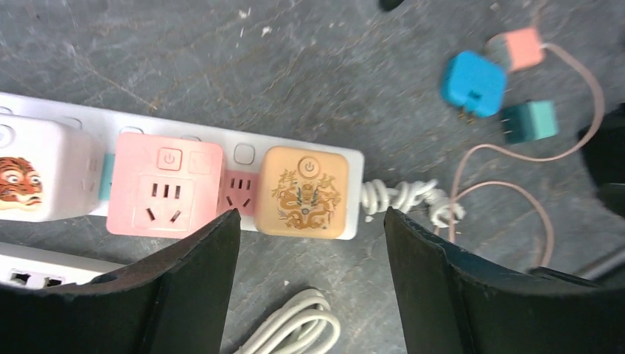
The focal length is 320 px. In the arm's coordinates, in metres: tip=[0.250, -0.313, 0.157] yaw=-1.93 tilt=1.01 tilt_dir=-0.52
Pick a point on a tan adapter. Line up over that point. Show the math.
Tan adapter: at (306, 192)
Spot straight below the gripper: (293, 216)
Offset right in the picture ≈ 0.009 m
Offset up in the picture ≈ 0.015 m
Picture right, in the arm's axes = (cos(yaw), sin(yaw)) = (cos(-1.93), sin(-1.93)) = (-0.352, -0.936)
Picture up, in the arm's axes = (-sin(yaw), cos(yaw)) = (0.936, -0.352)
Move = offset right × picture right + offset up × picture up = 0.009 × (-0.352, -0.936) + 0.015 × (0.936, -0.352) = (0.011, -0.014) m
Goal = tip + move = (0.250, -0.313) + (0.011, -0.014) = (0.261, -0.327) m
Length of the move = √(0.011² + (-0.014)²) = 0.018 m
Lined up already (within 0.02 m)? 0.018 < 0.02, so yes
